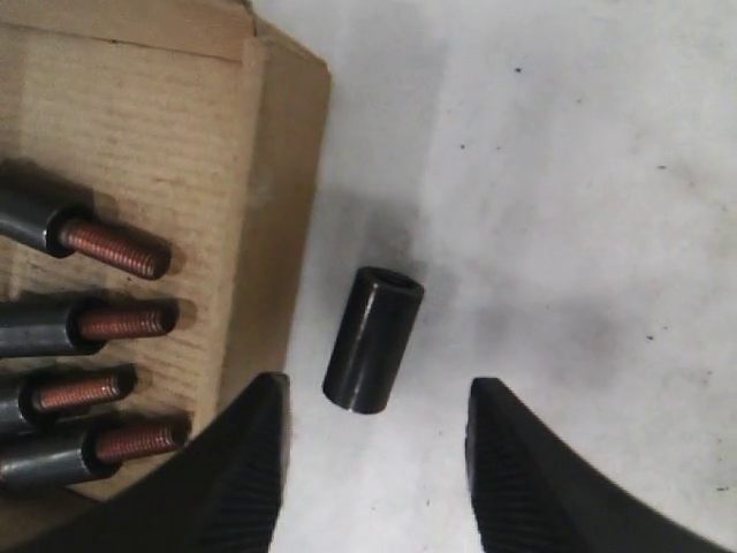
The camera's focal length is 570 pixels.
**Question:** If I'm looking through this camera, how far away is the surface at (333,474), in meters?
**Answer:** 0.164

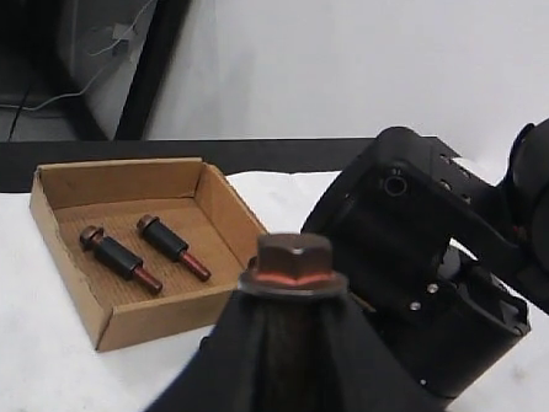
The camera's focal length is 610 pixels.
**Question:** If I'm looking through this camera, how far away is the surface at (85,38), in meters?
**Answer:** 1.760

